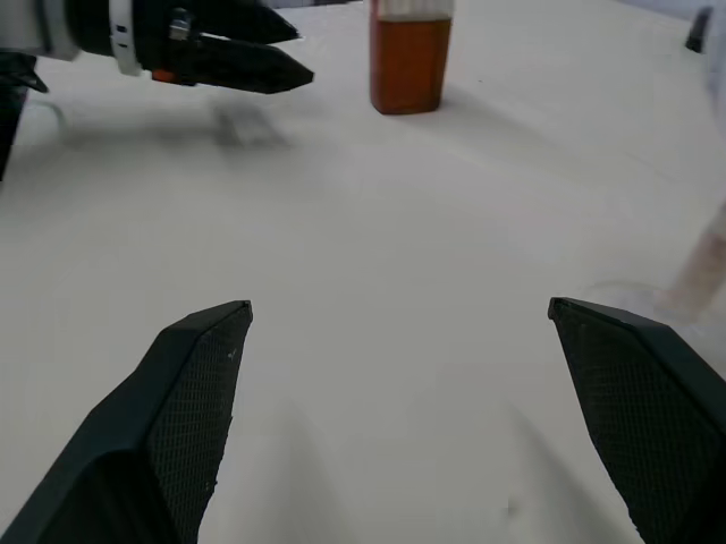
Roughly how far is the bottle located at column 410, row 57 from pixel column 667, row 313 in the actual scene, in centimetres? 25.3
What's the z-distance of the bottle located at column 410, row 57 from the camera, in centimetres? 34.0
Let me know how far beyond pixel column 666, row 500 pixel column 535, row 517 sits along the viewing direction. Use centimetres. 6.5
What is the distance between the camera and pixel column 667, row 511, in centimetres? 6.4
